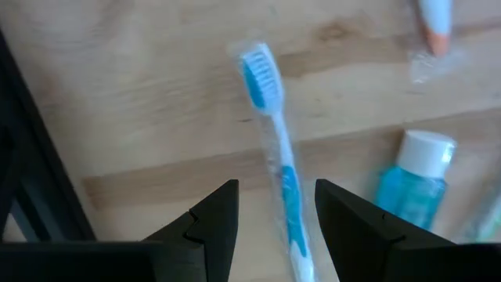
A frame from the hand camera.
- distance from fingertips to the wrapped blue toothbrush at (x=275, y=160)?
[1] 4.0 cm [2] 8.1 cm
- 1
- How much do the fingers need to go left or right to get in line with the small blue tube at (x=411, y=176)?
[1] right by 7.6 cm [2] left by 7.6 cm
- 1
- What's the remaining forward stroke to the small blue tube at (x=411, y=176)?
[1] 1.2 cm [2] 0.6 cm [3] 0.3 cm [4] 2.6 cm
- 4
